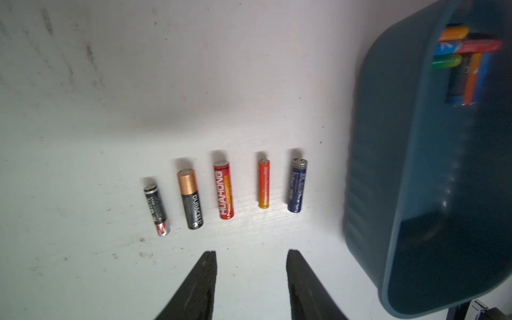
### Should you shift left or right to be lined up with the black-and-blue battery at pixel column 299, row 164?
Right, judging by the image.

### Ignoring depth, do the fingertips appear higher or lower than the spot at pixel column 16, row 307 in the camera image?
In the camera image, the fingertips appear higher than the spot at pixel column 16, row 307.

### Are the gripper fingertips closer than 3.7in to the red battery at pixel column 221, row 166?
yes

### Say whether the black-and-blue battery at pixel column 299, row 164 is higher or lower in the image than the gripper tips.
In the image, the black-and-blue battery at pixel column 299, row 164 appears higher than the gripper tips.

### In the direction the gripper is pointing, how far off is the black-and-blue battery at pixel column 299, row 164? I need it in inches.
3.0in ahead.

